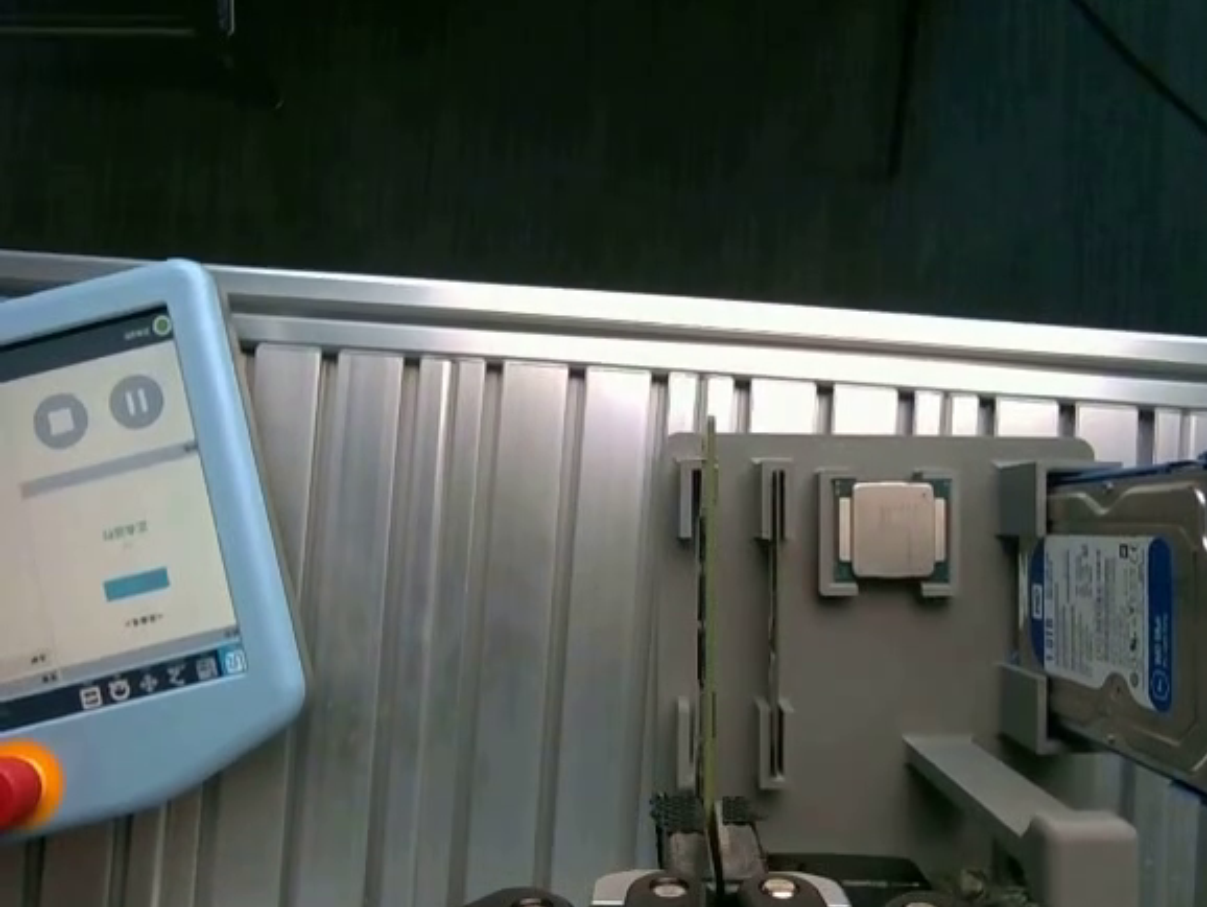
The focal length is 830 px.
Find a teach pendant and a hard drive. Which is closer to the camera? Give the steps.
Teach pendant: pixel (105, 538), depth ~ 35.4 cm
Hard drive: pixel (1139, 632), depth ~ 28.6 cm
Compare the depths: 28.6 < 35.4
Closer to the camera: hard drive
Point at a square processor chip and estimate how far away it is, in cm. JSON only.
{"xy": [896, 533], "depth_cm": 37.2}
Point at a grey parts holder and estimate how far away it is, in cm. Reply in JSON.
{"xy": [878, 707], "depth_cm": 38.2}
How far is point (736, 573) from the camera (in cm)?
38.3
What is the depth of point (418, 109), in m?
1.227
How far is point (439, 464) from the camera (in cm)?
39.4
